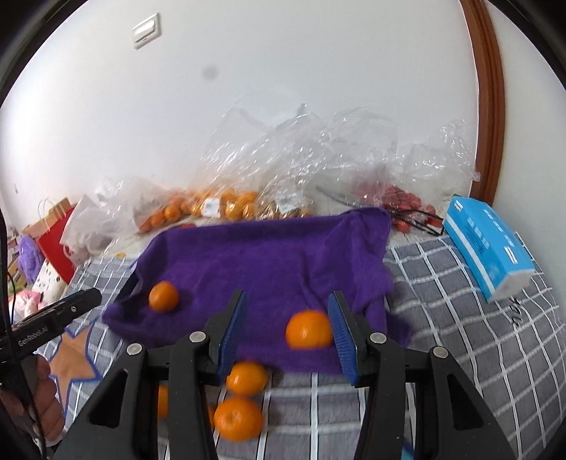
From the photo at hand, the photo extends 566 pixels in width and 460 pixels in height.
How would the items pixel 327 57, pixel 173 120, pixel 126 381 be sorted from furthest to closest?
1. pixel 173 120
2. pixel 327 57
3. pixel 126 381

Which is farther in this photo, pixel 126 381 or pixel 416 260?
pixel 416 260

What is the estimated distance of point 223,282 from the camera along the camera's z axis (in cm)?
28.2

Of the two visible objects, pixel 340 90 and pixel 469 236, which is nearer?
pixel 469 236

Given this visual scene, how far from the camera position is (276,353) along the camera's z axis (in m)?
0.164

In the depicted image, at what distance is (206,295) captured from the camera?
26.5 centimetres

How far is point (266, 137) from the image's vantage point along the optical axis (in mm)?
386

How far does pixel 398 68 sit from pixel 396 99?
7.3cm

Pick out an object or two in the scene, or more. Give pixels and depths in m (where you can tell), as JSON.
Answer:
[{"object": "towel", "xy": [269, 254], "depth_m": 0.316}, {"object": "blue tissue pack", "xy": [487, 247]}]

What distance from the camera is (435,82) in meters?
0.295

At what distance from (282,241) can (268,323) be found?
5.52 inches

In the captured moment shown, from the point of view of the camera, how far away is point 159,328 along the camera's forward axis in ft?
0.738

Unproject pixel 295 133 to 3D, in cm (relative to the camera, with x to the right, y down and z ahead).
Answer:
(1.5, -20.3, 37.7)

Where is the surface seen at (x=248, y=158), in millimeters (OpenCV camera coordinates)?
(-77, -163, 403)

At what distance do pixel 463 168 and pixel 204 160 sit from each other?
1.684 ft

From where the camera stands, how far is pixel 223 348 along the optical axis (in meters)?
0.072

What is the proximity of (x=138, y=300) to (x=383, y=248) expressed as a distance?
357 mm

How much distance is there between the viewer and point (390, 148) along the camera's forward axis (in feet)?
0.833
